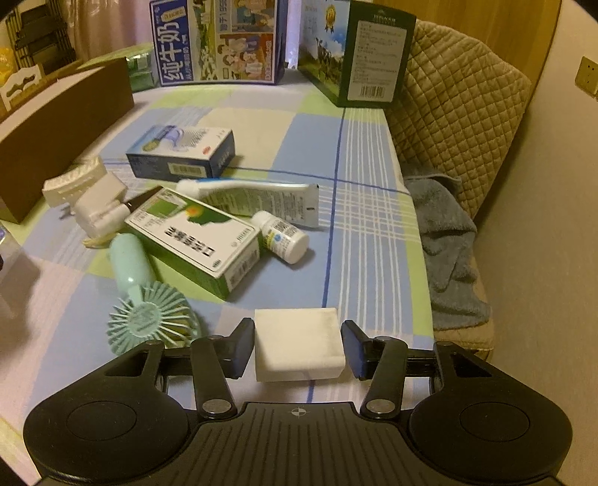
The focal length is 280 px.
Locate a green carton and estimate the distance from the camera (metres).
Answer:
(194, 239), 0.206 metres

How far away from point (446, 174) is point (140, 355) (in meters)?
0.79

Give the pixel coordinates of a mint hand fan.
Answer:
(145, 303)

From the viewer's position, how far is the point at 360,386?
176 mm

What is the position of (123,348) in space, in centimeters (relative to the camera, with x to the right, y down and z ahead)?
(-11.1, 5.7, 14.5)

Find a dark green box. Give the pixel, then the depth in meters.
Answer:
(358, 56), 0.365 meters

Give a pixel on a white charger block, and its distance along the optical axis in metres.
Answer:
(299,348), 0.134 metres

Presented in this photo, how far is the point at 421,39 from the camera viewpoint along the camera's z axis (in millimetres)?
433

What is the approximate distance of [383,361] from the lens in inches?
3.14

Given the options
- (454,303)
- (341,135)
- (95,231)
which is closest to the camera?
(95,231)

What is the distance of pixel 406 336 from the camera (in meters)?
0.20

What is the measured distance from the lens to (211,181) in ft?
0.80

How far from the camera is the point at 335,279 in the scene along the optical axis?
23.0 centimetres

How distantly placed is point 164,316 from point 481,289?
71.9 cm

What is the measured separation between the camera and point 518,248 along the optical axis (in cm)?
59.8

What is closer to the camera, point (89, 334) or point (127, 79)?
point (89, 334)

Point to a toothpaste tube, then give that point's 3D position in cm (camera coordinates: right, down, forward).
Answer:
(261, 198), at (-3.3, -5.3, 24.2)

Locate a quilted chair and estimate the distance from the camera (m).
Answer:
(459, 108), 0.534 m

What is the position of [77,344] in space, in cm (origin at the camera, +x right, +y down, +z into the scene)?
(-18.6, 7.2, 17.0)

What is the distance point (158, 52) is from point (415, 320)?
0.68m

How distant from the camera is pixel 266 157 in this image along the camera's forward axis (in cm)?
33.1

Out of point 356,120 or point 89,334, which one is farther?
point 356,120

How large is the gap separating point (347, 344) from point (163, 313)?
0.12 meters
